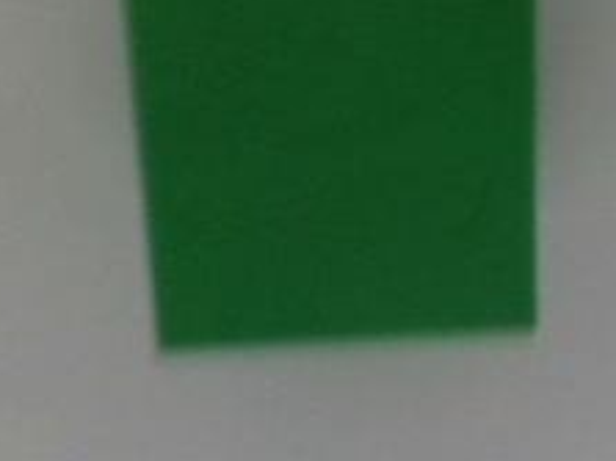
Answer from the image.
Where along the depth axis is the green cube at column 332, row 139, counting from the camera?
15.6cm
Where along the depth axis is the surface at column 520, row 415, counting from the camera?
22.0cm
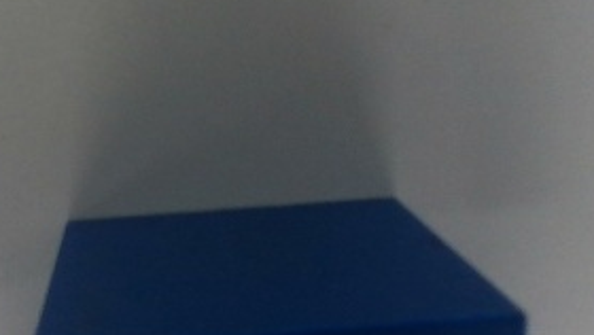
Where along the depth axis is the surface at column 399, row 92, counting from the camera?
15.2cm
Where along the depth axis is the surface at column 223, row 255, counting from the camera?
13.6cm
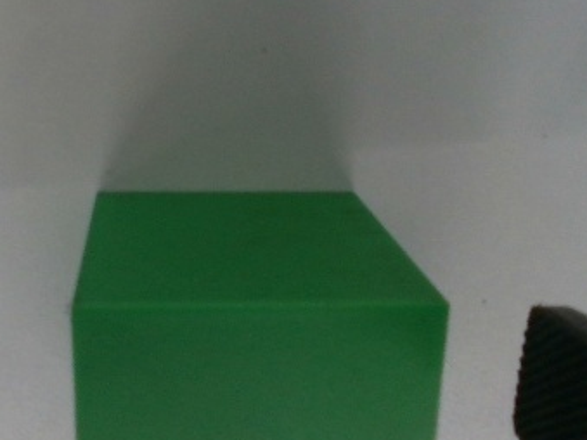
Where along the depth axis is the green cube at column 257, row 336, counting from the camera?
10.8cm
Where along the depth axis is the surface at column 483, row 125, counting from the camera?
15.7cm
